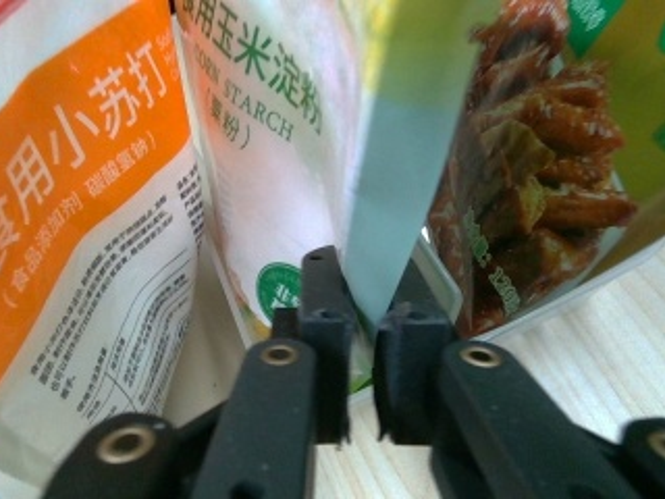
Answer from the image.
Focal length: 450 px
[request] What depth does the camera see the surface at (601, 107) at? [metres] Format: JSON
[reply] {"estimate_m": 0.110}
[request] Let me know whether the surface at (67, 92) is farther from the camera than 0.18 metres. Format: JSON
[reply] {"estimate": false}
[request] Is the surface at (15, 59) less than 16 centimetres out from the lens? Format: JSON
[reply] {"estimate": true}
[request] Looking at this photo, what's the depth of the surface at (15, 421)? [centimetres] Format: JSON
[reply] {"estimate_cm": 8.3}
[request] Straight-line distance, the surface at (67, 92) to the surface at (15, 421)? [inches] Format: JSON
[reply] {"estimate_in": 2.5}
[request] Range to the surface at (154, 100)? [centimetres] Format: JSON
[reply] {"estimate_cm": 11.3}
